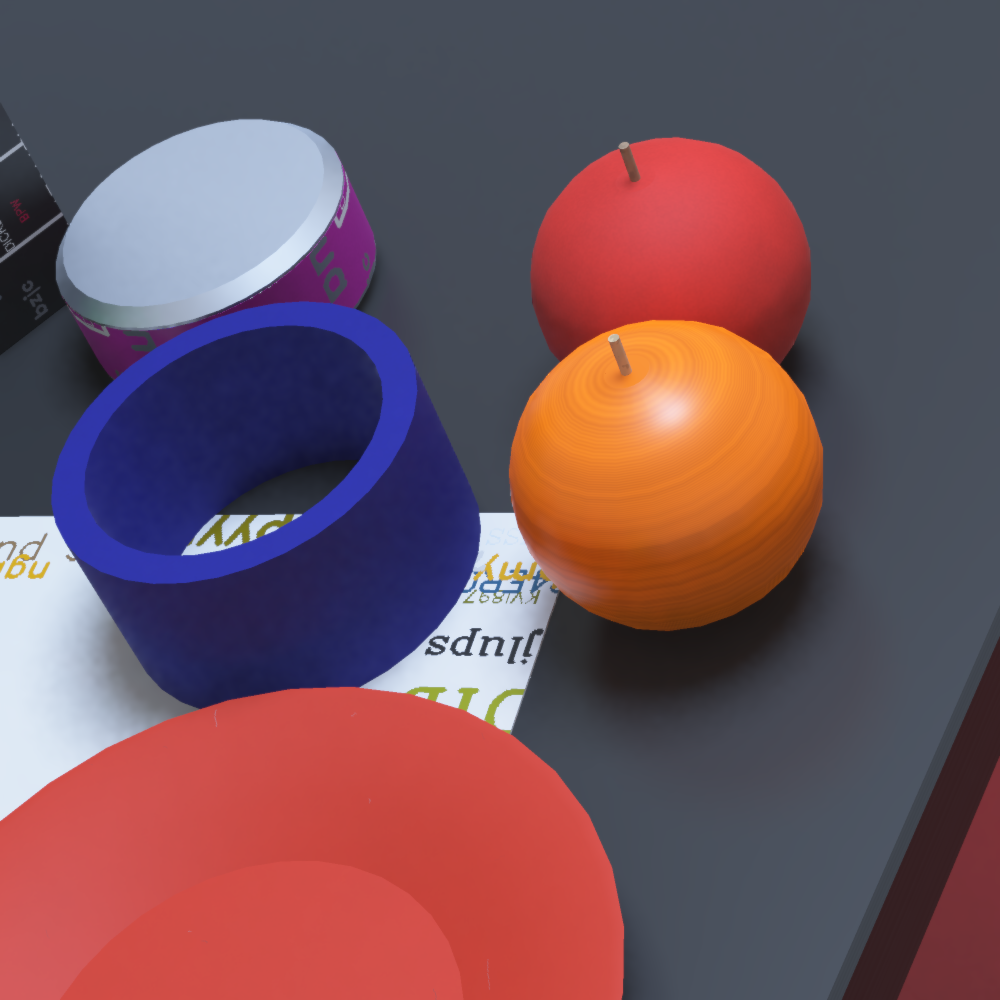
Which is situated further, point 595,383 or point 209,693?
point 209,693

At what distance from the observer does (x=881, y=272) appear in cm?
66.1

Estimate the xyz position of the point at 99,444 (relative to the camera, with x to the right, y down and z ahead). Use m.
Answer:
(-0.098, -0.014, 0.635)

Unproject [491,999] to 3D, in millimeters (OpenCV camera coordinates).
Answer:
(-2, 102, 532)

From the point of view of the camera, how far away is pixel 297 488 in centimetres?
67.4

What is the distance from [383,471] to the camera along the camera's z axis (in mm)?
593

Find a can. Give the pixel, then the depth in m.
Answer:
(212, 236), 0.702 m

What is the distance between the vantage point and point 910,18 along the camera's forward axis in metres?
0.73

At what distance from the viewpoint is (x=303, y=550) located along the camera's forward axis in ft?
1.92

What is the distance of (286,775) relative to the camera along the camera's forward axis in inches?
23.12

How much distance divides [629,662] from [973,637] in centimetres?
7.9

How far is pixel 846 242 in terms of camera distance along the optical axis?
674mm

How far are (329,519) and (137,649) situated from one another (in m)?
0.07

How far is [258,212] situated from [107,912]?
210 mm

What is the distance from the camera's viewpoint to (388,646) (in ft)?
2.01

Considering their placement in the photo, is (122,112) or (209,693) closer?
(209,693)

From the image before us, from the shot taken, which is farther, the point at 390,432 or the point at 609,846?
the point at 390,432

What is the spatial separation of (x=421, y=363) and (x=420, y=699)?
138mm
